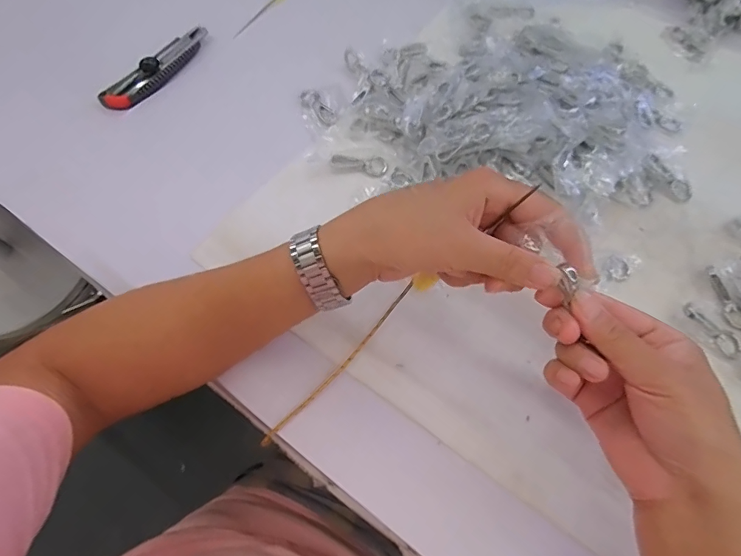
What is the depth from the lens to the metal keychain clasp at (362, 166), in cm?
45.8
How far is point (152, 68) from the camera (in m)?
0.501
